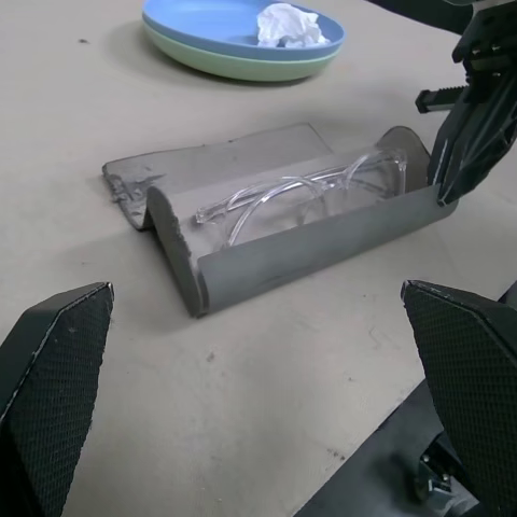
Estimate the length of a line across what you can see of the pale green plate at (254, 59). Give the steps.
Physical span ≈ 14.1 cm
Opposite edges: (158, 46), (321, 69)
Span in the image = √((321 - 158)² + (69 - 46)²) = 165 px
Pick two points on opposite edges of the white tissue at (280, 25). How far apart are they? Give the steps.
Physical span ≈ 5.5 cm
Opposite edges: (259, 25), (318, 25)
Span in the image = 318 - 259 = 59 px
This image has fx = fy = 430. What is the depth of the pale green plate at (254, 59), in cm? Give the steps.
Depth = focal length · physical span / span in the image = 430 · 14.1 / 165 = 36.7 cm
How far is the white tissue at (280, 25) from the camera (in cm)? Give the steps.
Depth = focal length · physical span / span in the image = 430 · 5.5 / 59 = 40.1 cm
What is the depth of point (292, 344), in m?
0.174
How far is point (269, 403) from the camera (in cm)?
15.3
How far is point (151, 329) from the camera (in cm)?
16.9
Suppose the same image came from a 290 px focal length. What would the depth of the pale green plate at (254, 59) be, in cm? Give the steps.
Depth = focal length · physical span / span in the image = 290 · 14.1 / 165 = 24.8 cm
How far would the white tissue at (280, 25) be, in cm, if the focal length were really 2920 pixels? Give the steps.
Depth = focal length · physical span / span in the image = 2920 · 5.5 / 59 = 272.2 cm
